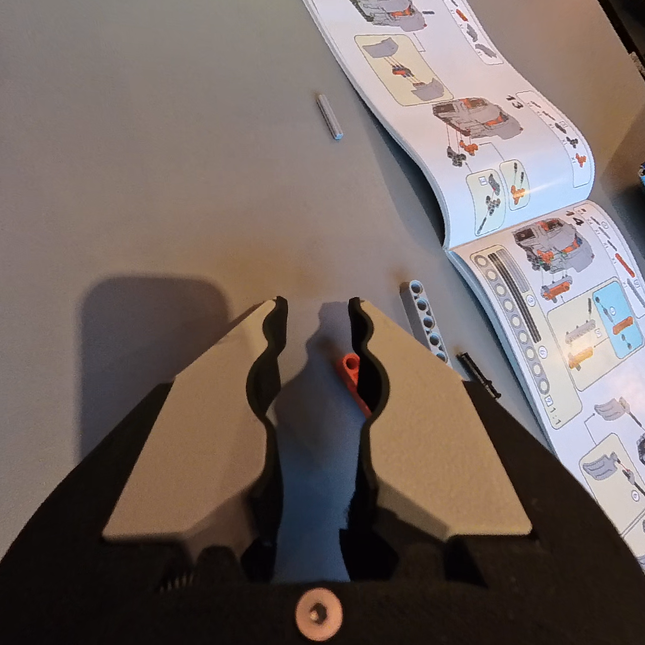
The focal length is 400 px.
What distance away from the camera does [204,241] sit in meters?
0.16

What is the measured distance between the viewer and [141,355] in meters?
0.14

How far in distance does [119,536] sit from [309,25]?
9.63 inches

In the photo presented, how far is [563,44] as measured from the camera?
1.000 ft

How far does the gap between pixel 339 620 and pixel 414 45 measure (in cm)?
27.7

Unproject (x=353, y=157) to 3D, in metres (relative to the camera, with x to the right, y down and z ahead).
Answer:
(0.015, -0.079, 0.196)

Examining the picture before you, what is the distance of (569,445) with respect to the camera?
0.18 metres

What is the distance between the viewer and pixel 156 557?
0.06 m

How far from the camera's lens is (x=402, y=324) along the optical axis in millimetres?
175

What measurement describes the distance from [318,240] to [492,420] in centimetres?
11.3

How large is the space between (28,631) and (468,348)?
171 mm

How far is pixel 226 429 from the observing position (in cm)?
8.1

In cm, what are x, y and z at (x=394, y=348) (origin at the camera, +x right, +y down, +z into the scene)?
(1.9, 0.7, 10.5)

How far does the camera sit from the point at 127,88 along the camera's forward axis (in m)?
0.17

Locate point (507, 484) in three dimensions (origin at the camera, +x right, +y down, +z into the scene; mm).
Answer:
(33, 29, 69)

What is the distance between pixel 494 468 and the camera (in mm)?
72
